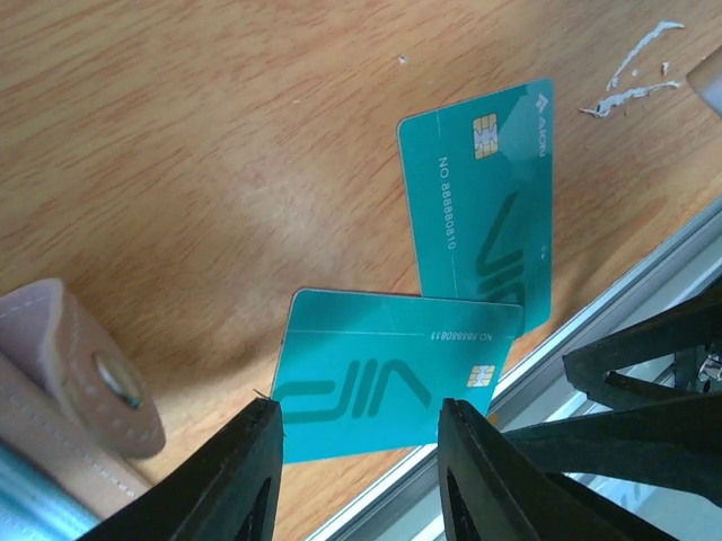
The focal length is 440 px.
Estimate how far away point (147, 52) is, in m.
0.079
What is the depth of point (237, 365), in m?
0.109
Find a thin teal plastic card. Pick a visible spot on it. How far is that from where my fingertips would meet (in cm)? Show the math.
Where the fingertips would meet: pixel (360, 423), depth ≈ 9.5 cm
Thin teal plastic card: pixel (477, 154), depth ≈ 12.2 cm
Ahead = object depth - fingertip depth = 12.2 - 9.5 = 2.7 cm
Right of the fingertips ≈ 3.3 cm
Down from the fingertips ≈ -6.5 cm
Straight-line distance = √(ahead² + right² + down²) = √(2.7² + 3.3² + (-6.5)²) = 7.8 cm
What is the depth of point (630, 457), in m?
0.091
